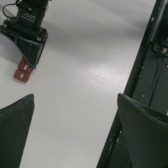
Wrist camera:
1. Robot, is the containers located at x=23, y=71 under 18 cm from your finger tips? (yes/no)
No.
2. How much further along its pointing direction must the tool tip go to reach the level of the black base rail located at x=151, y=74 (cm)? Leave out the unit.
22.4
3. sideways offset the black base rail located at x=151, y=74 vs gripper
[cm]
23.7 right
